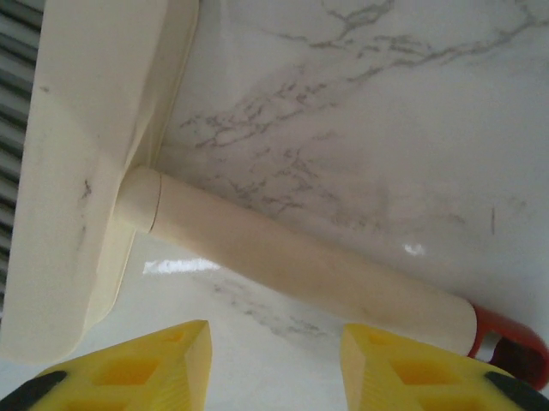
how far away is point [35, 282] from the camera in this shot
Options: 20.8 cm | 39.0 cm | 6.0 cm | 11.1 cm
11.1 cm
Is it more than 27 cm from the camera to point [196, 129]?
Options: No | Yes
No
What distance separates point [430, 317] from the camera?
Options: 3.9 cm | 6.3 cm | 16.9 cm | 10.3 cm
10.3 cm
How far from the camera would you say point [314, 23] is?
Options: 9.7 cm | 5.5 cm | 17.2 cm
9.7 cm
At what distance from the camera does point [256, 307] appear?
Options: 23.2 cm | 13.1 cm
13.1 cm
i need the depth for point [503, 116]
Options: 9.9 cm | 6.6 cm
9.9 cm
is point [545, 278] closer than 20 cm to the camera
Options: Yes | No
Yes
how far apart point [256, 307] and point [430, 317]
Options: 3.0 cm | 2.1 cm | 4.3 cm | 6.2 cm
6.2 cm
